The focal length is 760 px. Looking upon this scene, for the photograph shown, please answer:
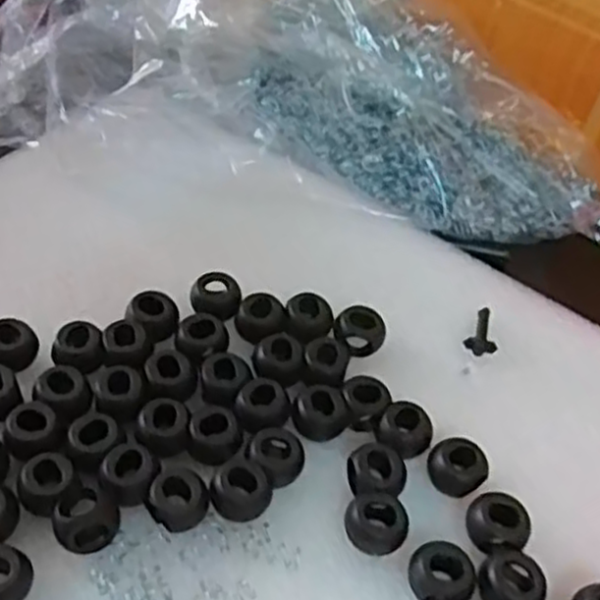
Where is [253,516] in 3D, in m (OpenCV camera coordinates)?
(-0.013, 0.062, 0.220)

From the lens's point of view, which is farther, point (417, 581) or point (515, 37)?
point (515, 37)

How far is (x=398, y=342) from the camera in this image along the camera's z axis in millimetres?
271

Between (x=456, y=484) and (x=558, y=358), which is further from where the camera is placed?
(x=558, y=358)

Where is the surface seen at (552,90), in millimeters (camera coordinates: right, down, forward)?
(115, -96, 356)

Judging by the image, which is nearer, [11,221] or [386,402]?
[386,402]

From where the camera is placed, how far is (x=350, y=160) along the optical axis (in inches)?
13.14

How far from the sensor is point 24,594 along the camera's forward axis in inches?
7.77

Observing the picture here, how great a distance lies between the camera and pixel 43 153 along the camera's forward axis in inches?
12.27

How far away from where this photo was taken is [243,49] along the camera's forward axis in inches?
12.62

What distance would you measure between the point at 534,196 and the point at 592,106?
5.5cm

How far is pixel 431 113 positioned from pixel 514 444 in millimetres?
150

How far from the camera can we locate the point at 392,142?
33.5 centimetres

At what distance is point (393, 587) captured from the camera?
0.712 ft

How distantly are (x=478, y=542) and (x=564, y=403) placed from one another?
0.223 feet

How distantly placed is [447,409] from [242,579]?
93 millimetres

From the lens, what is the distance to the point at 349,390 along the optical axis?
24.7 centimetres

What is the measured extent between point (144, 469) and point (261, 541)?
0.128 ft

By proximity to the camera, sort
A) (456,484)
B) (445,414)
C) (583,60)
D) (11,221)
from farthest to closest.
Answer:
1. (583,60)
2. (11,221)
3. (445,414)
4. (456,484)

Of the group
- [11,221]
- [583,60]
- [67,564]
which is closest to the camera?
[67,564]

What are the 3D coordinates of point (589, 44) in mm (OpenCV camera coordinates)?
(125, -110, 337)

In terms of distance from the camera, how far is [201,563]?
0.690 ft

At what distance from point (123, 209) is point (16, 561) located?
0.149 m
